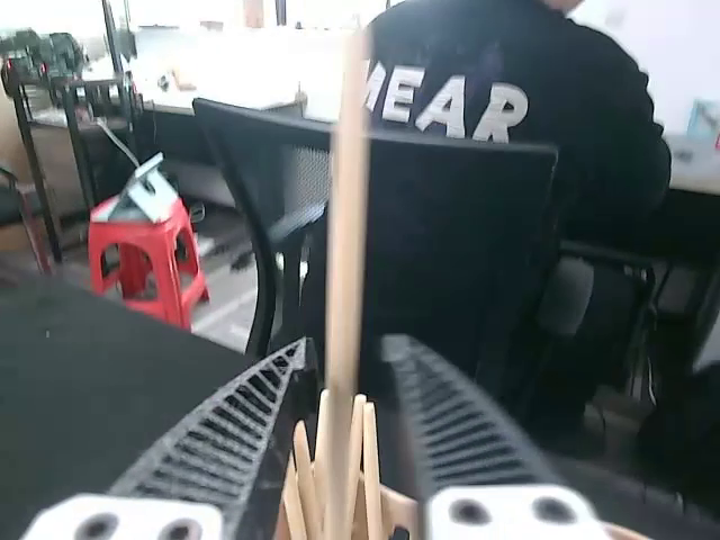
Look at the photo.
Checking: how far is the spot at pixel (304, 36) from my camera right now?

About 193.5 cm from the camera.

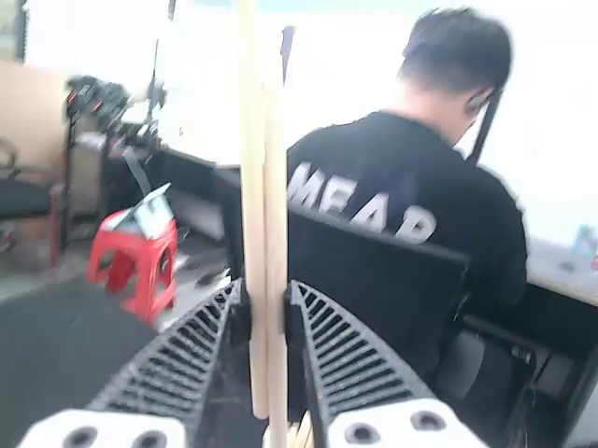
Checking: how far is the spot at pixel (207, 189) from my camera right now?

About 209.7 cm from the camera.

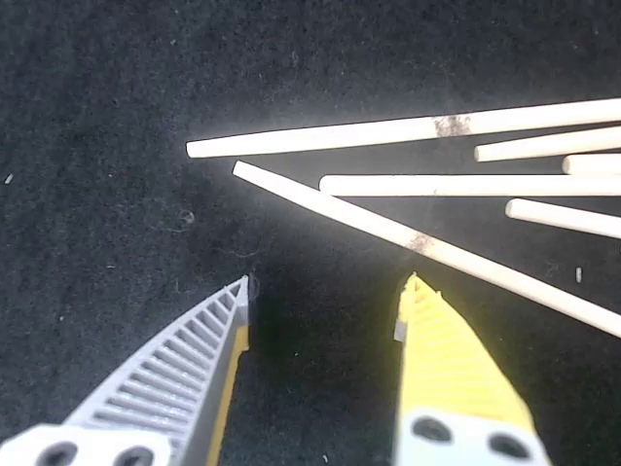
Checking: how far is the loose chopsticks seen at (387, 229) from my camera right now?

About 10.7 cm from the camera.

